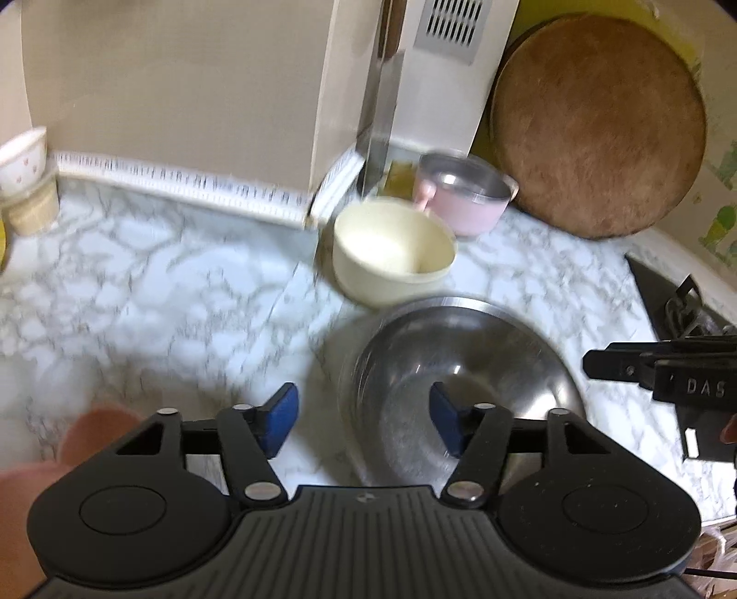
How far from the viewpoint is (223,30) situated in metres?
0.19

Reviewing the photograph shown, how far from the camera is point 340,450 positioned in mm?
234

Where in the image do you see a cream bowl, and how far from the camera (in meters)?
(394, 248), 0.374 meters

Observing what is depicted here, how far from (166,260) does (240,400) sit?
181 mm

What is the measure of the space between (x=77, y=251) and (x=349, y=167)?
1.142 feet

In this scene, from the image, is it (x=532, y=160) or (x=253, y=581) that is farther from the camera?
(x=532, y=160)

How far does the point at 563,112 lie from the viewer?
363 mm

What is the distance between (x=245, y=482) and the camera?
0.205 ft

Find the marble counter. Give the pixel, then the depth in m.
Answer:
[138, 294], 0.285 m

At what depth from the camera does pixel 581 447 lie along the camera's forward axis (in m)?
0.07

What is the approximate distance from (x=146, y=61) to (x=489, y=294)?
17.24 inches

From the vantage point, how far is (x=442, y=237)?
1.085 ft

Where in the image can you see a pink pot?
[465,193]

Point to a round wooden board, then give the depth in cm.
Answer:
[599, 119], 35.2 cm

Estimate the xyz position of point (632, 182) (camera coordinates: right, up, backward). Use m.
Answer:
(0.427, 0.198, -0.401)

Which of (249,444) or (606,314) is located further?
(606,314)

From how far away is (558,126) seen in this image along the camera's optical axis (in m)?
0.38

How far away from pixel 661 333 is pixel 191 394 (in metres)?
0.62

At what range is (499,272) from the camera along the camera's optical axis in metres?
0.40

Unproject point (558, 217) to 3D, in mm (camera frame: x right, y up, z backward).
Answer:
(319, 147, -494)

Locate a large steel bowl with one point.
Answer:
(461,369)

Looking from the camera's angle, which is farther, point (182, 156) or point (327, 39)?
point (182, 156)
